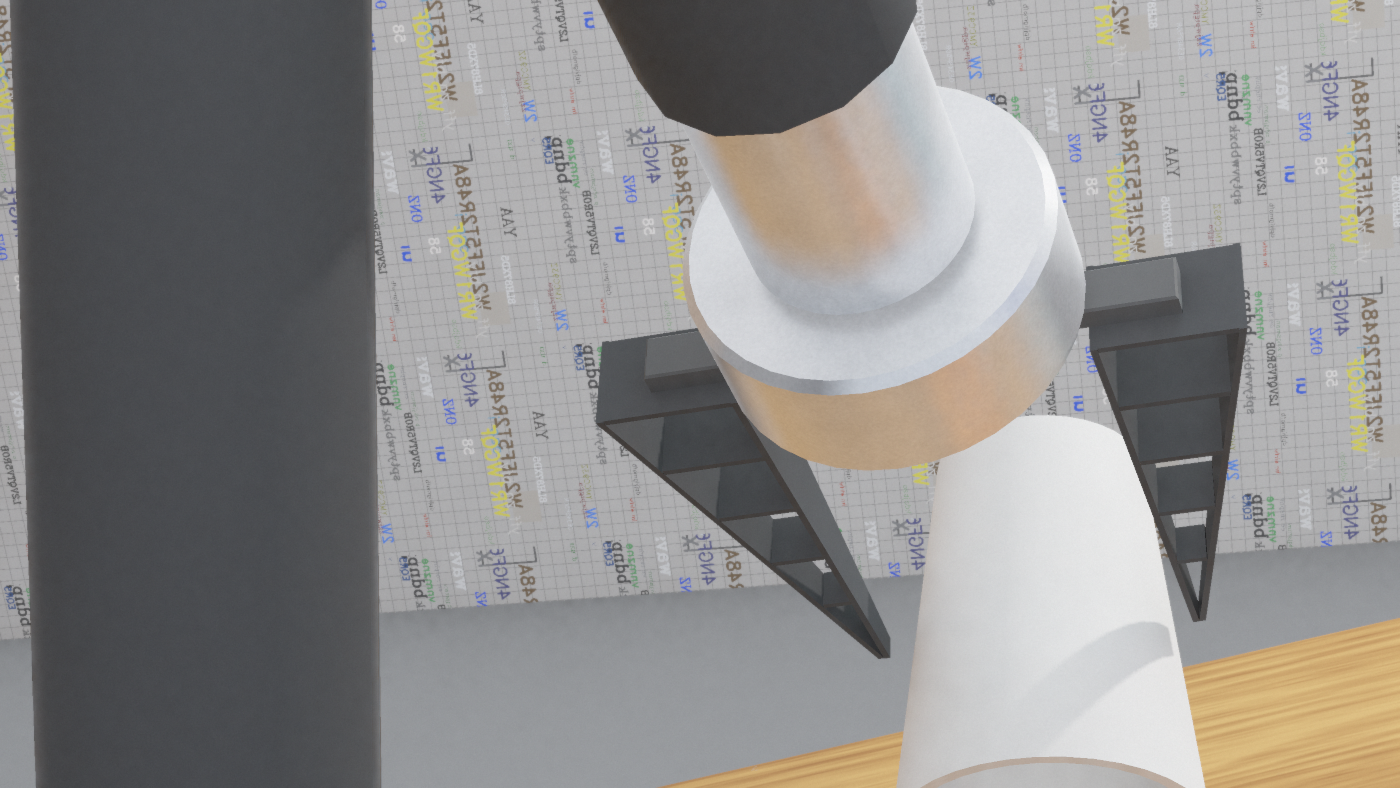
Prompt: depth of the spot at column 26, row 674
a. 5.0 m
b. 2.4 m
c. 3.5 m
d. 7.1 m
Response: c

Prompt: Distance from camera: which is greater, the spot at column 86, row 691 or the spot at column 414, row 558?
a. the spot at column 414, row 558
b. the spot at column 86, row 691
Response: a

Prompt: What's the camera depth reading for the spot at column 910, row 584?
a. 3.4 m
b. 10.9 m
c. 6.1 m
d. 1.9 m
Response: a

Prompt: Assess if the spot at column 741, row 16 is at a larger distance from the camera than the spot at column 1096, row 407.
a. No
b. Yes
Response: a

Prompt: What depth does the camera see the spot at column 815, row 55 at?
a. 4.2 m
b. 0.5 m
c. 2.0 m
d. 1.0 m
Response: b

